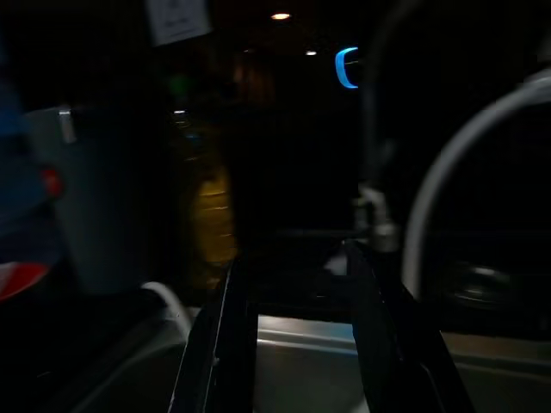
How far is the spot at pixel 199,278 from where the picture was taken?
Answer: approximately 46.9 centimeters
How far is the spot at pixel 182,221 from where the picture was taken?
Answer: approximately 47.0 centimeters
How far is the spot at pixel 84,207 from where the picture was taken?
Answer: approximately 43.1 centimeters
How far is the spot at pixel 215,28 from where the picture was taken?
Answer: approximately 43.1 centimeters
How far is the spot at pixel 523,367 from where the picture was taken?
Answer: approximately 30.0 centimeters
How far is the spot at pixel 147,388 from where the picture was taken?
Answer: approximately 38.1 centimeters
